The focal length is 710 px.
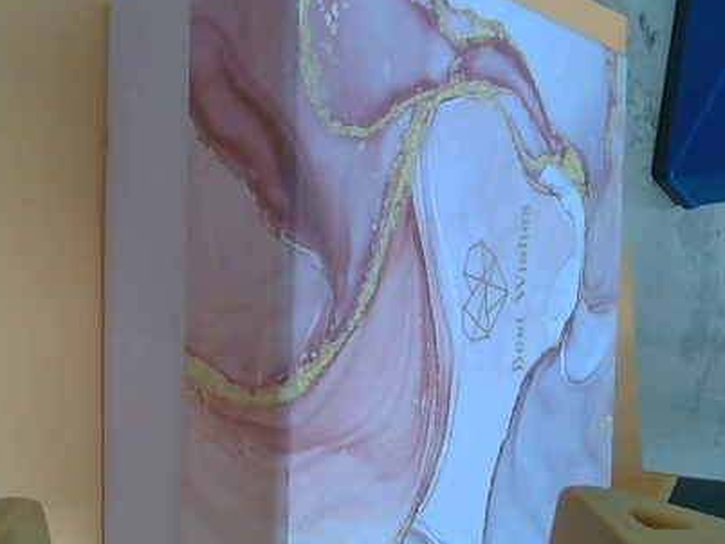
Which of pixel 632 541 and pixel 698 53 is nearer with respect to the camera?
pixel 632 541

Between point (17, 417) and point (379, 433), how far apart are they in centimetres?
8.4

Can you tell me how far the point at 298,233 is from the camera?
12.6 cm

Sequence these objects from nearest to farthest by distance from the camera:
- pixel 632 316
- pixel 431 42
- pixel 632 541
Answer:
1. pixel 632 541
2. pixel 431 42
3. pixel 632 316

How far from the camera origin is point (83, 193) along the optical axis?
166 millimetres

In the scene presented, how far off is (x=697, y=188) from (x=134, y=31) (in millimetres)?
395

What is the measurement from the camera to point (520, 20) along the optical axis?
0.590 ft

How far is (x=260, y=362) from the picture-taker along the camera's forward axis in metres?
0.129

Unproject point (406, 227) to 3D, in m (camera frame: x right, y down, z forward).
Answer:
(0.009, -0.009, 0.151)

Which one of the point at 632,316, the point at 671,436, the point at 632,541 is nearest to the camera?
the point at 632,541

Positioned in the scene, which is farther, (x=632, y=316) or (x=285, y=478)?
(x=632, y=316)

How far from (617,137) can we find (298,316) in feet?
0.478

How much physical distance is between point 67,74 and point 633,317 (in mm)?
375

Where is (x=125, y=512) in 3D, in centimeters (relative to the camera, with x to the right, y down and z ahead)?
(-5.8, 5.9, 16.6)

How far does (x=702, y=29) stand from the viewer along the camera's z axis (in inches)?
18.17

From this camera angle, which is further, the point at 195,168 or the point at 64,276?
the point at 64,276

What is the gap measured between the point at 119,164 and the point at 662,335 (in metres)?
0.415

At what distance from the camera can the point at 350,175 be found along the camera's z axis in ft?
0.447

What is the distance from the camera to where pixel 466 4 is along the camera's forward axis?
161 mm

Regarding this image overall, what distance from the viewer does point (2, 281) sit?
151mm

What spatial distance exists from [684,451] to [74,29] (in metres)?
0.512

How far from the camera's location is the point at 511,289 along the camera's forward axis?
187mm

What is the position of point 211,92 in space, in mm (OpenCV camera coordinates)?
(-30, -36, 137)
